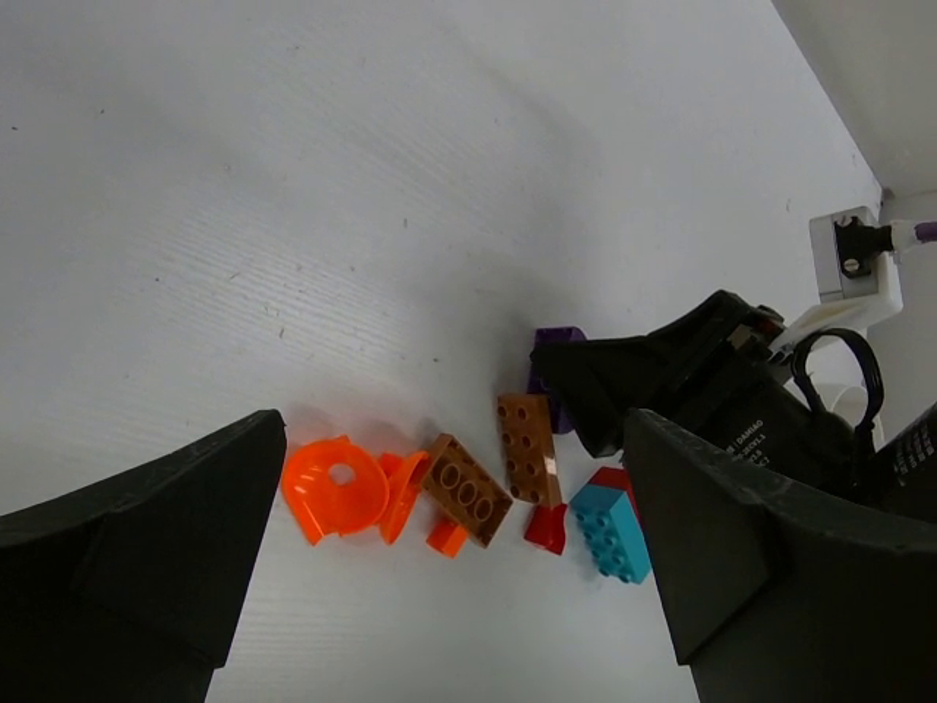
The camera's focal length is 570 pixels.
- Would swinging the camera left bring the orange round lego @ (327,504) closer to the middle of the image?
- Yes.
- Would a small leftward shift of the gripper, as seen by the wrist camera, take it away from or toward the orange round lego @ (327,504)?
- Toward.
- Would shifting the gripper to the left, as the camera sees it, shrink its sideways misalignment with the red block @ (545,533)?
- No.
